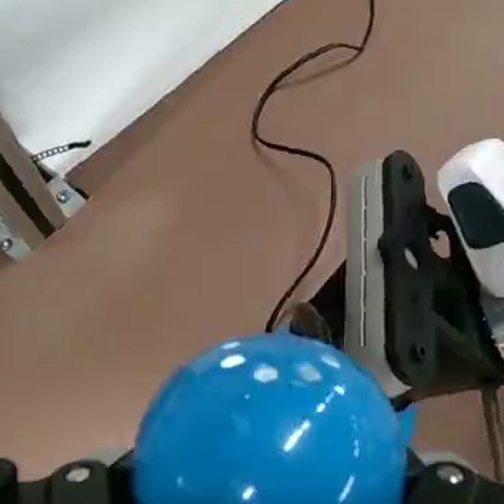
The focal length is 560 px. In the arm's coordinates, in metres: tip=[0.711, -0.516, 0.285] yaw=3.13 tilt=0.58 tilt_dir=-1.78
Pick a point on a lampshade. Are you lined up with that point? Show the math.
Lampshade: at (270, 446)
Where the gripper would land: (284, 417)
Error right in the picture ≈ -0.007 m
Error up in the picture ≈ -0.013 m
Picture right, in the arm's axes = (cos(yaw), sin(yaw)) = (cos(3.13), sin(3.13)) = (-1.000, 0.012)
Picture up, in the arm's axes = (-sin(yaw), cos(yaw)) = (-0.012, -1.000)
Move = error right * picture right + error up * picture up = -0.007 * (-1.000, 0.012) + (-0.013) * (-0.012, -1.000) = (0.007, 0.013) m
Target = tip + move = (0.711, -0.516) + (0.007, 0.013) = (0.718, -0.503) m
Length of the move = sqrt(0.007^2 + 0.013^2) = 0.015 m
Lined up (within 0.02 m)? 0.015 < 0.02, so yes
